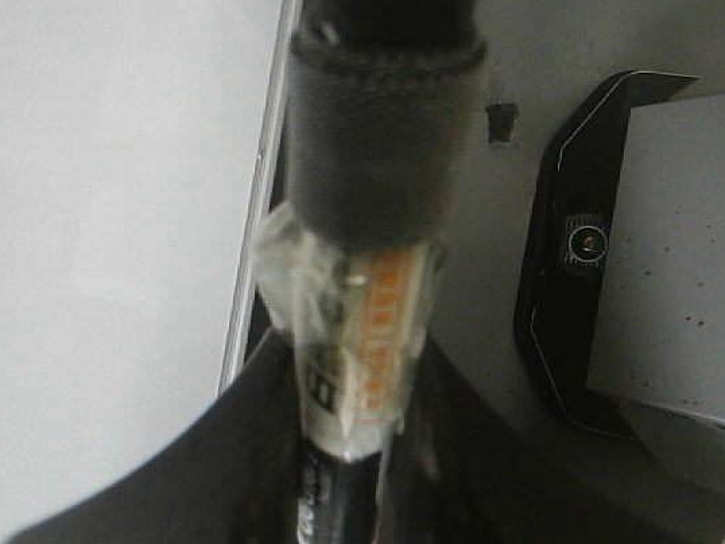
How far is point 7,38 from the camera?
313mm

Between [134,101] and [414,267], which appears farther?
[134,101]

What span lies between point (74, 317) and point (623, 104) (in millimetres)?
785

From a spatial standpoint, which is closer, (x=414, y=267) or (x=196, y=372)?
(x=414, y=267)

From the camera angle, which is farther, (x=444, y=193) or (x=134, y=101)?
(x=134, y=101)

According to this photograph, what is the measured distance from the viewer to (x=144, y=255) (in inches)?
15.48

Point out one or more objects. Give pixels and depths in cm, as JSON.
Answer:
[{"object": "marker", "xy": [351, 380], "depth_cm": 9.6}]

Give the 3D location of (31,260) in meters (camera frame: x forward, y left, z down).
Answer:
(0.340, 0.170, -0.006)

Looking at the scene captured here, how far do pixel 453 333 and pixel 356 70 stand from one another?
104.4 centimetres

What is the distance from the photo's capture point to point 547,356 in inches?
37.44

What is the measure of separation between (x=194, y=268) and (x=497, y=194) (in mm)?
739

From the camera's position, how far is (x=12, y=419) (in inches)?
13.57

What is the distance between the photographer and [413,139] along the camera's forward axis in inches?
2.79

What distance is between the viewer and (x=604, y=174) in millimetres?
902

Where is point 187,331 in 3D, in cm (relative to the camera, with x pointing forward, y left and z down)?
(42.9, 11.3, 3.8)

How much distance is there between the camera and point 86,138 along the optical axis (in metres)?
0.352

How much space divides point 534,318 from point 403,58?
942 mm

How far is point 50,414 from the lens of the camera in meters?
0.361
